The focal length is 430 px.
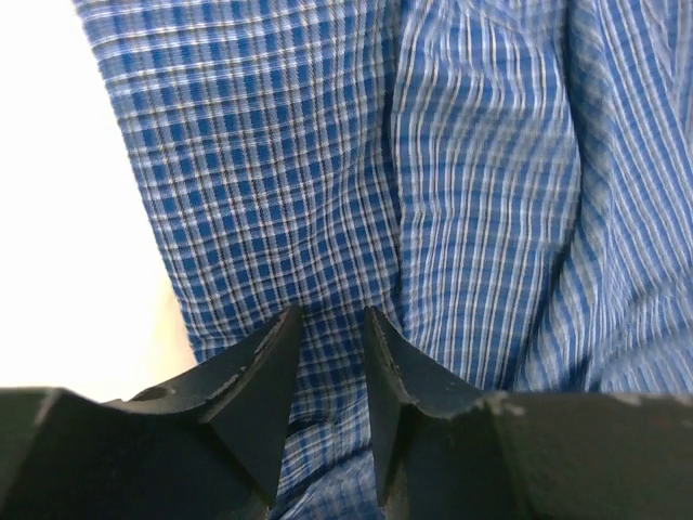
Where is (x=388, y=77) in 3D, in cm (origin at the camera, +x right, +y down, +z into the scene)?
(1.4, -5.9, 13.3)

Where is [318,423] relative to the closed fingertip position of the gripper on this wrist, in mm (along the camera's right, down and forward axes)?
(-4, 40, 3)

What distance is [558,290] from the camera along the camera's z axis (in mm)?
167

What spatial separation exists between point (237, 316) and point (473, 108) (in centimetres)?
10.2

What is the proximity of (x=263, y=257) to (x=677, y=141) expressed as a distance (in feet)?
0.56

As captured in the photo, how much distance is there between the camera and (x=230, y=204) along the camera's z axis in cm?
12.3

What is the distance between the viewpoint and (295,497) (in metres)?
0.15

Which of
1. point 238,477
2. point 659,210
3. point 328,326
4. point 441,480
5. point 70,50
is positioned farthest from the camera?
point 659,210

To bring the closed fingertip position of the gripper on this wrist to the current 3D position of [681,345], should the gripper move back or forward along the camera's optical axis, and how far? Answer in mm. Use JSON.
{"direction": "forward", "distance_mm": 39}

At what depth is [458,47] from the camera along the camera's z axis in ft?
0.45

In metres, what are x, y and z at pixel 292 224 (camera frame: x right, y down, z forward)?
(-0.016, -0.012, 0.132)

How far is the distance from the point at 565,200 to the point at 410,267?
6.5cm

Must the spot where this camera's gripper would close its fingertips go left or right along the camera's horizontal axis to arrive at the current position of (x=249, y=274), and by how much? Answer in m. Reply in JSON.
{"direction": "left", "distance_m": 0.024}

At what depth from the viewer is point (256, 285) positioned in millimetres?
134

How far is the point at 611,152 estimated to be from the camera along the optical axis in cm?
15.7

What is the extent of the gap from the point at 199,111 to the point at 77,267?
0.201 feet

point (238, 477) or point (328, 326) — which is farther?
point (328, 326)

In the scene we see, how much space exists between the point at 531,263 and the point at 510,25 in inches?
3.29

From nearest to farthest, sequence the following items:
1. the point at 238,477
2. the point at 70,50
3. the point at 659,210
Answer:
the point at 238,477 → the point at 70,50 → the point at 659,210

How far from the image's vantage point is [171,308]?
138 millimetres

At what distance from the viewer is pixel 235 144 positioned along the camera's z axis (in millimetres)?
118

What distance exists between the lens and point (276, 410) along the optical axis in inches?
3.99

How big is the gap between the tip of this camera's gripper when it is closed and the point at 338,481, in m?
0.06

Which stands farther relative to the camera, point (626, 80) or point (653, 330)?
point (653, 330)

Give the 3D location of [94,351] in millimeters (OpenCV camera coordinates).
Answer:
(-80, 28, 135)

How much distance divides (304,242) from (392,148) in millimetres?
42
